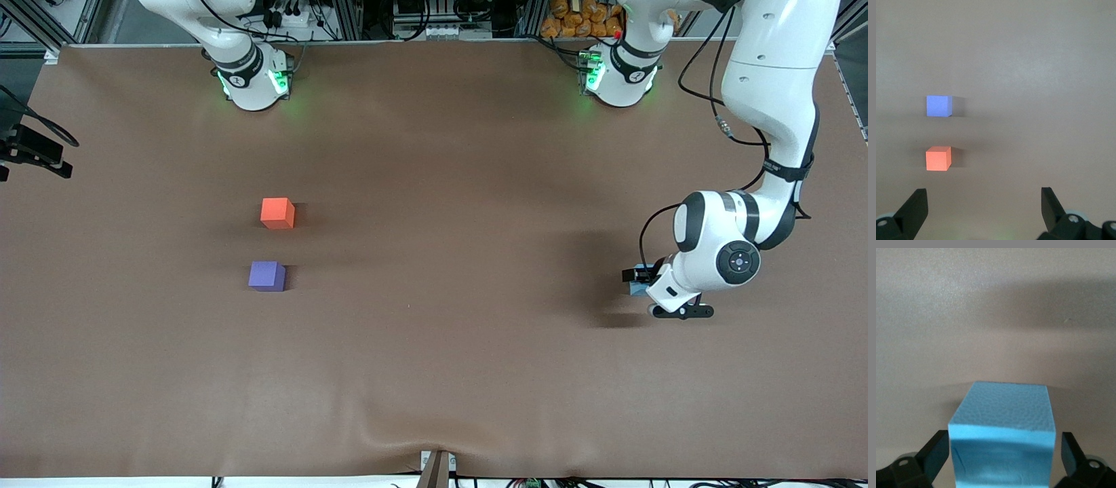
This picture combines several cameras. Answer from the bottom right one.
* **the blue block at (1002, 443) distance from lens:** 10.6 cm.
